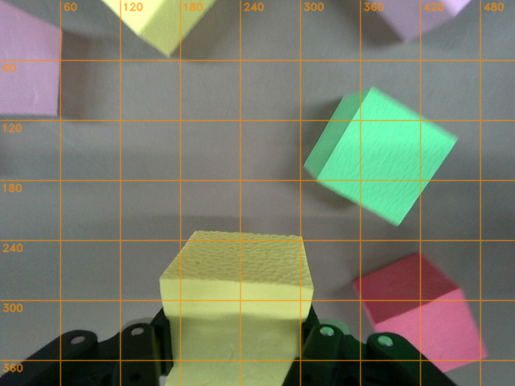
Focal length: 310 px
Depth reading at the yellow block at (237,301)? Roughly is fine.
12 cm
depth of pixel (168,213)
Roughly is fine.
26 cm
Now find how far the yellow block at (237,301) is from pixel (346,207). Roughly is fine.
15 cm
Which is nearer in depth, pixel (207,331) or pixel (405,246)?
Pixel (207,331)
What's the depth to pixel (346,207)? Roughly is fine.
25 cm
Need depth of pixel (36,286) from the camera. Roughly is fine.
27 cm
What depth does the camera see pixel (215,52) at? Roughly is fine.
23 cm
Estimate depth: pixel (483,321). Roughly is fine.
28 cm
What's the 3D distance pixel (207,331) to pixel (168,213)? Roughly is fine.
14 cm
